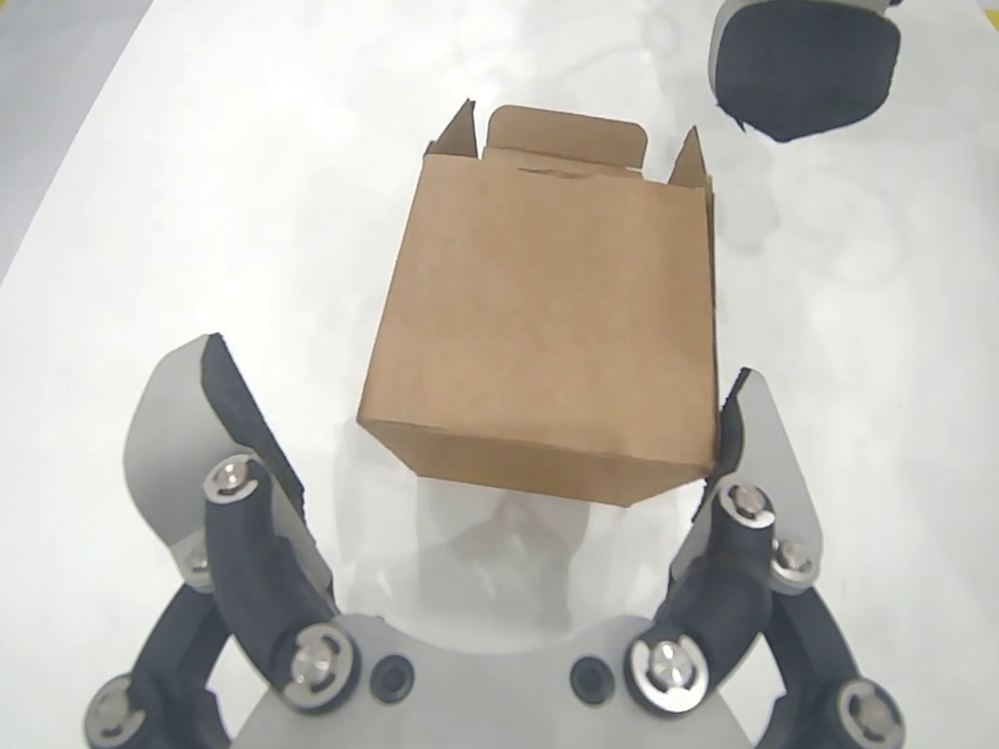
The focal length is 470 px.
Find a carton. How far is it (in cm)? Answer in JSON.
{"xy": [547, 316], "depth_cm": 11.4}
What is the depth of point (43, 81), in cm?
121.1
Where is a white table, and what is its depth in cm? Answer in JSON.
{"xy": [196, 121], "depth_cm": 25.0}
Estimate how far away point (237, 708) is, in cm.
14.6
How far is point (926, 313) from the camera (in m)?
0.208
